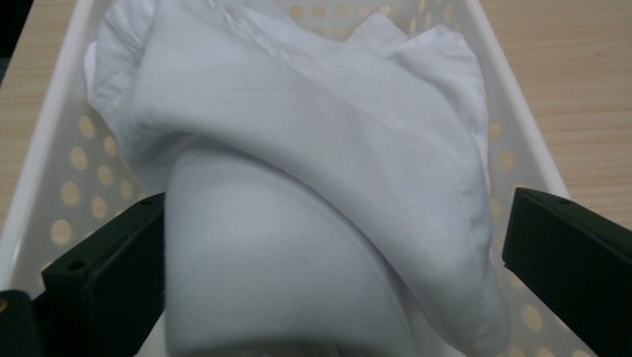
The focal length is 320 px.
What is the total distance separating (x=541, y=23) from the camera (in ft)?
0.830

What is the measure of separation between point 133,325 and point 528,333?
0.426 feet

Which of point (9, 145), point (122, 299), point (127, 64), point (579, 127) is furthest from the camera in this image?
point (579, 127)

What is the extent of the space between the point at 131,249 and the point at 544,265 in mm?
91

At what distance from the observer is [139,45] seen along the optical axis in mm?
95

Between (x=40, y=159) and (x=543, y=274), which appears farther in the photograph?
(x=40, y=159)

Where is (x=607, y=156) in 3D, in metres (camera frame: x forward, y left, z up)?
(0.202, -0.184, 0.014)

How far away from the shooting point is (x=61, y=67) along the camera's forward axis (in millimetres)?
118

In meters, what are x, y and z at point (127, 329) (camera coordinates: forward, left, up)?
(0.062, 0.037, -0.029)

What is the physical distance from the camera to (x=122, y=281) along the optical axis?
6.1 cm

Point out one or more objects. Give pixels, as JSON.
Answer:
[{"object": "bundled white cloth", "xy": [313, 171]}]

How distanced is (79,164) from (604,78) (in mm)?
322

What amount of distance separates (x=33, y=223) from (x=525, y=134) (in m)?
0.165

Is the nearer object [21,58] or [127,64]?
[127,64]

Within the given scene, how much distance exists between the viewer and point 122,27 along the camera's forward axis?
0.095 m

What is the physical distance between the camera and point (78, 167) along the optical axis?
0.117 metres

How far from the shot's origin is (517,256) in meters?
0.083

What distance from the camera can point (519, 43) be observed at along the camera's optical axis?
0.794 ft
